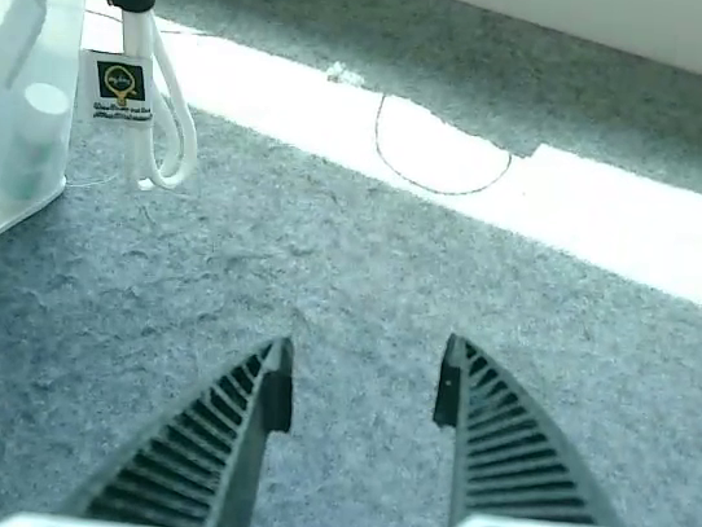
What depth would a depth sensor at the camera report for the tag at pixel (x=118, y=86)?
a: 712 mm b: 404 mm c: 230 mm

c

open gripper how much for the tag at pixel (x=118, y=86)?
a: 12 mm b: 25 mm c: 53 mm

b

